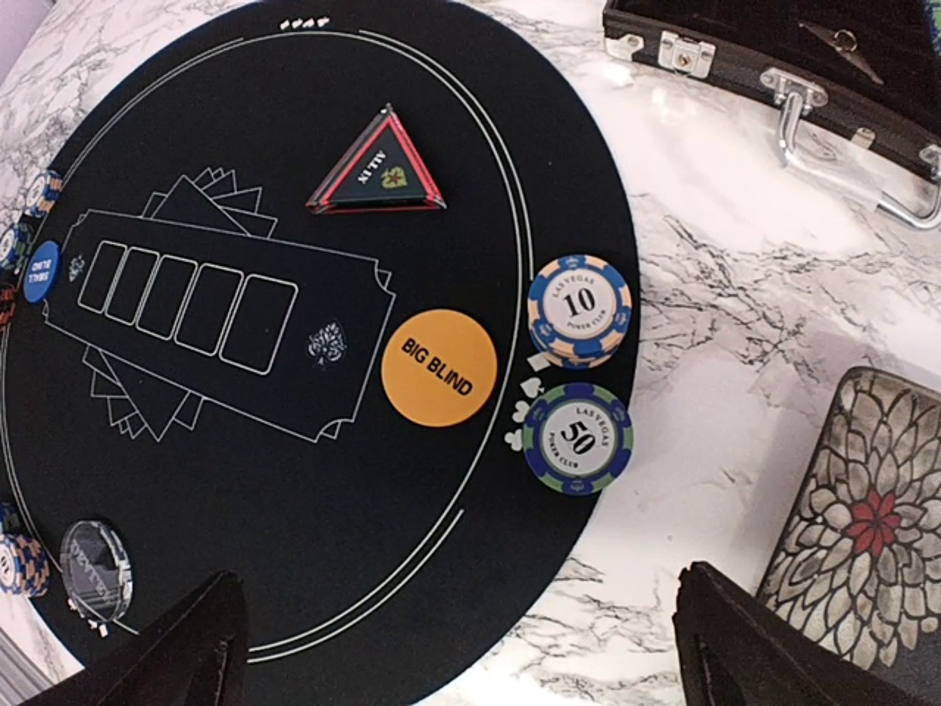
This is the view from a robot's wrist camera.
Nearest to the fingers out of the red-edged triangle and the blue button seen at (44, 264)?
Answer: The red-edged triangle.
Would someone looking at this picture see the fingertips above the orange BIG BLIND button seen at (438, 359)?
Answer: No.
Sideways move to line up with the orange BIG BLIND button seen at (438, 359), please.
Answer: 0.009 metres left.
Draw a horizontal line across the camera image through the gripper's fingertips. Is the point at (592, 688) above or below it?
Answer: Below.
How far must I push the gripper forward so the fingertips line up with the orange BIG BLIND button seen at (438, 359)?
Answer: About 0.125 metres.
